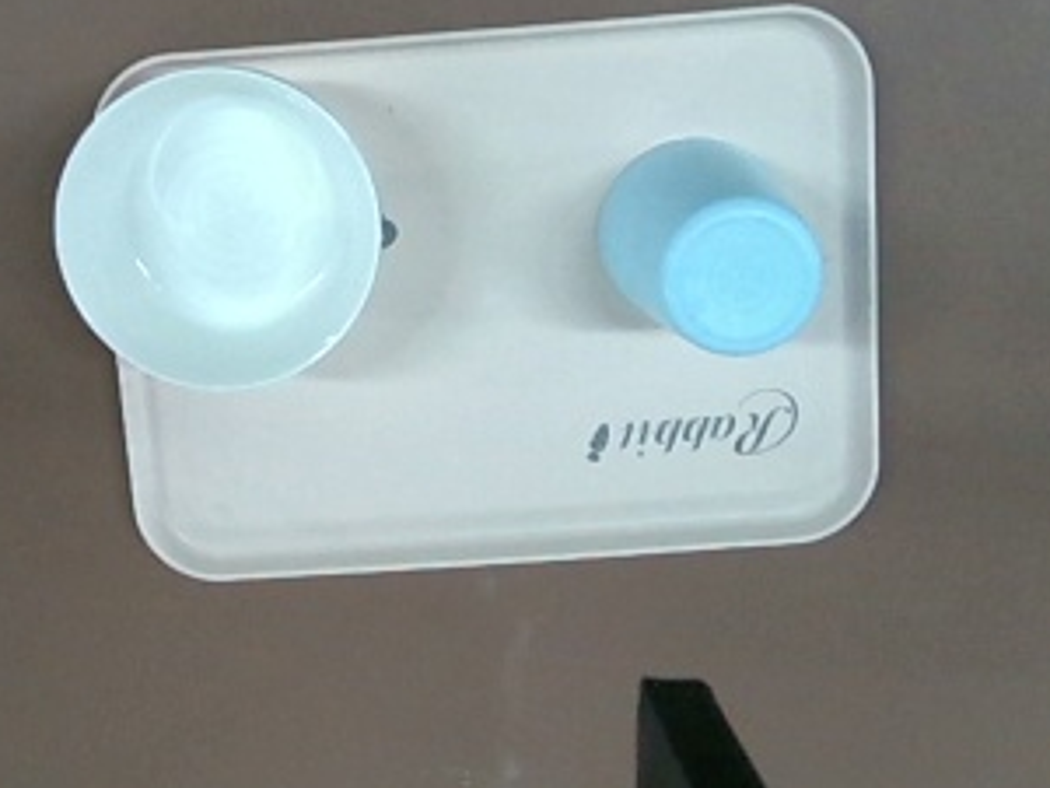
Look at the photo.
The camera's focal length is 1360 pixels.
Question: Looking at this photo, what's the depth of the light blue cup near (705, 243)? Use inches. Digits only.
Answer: 18

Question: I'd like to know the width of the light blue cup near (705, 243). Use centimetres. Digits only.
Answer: 6

